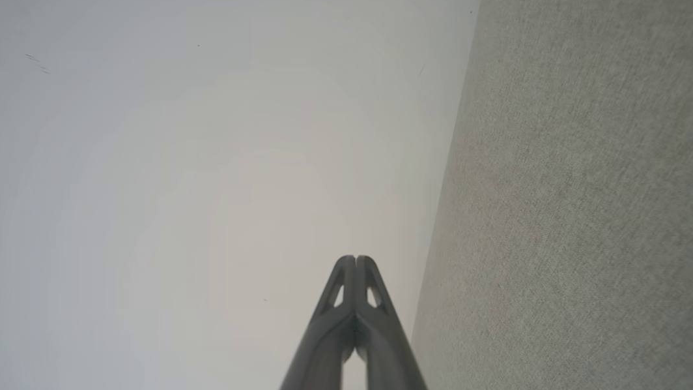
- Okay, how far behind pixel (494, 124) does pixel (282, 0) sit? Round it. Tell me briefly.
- by 8 inches
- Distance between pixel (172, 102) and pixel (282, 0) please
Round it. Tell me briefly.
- That's roughly 8 inches.
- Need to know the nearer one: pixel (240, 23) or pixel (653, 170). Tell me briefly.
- Pixel (653, 170), I think.
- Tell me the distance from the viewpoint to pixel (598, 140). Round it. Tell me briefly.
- About 6 inches.
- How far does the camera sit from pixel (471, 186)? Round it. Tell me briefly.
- It's about 12 inches away.
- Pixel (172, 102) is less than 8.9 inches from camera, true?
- no
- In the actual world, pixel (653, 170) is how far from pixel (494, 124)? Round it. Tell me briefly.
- 6 inches
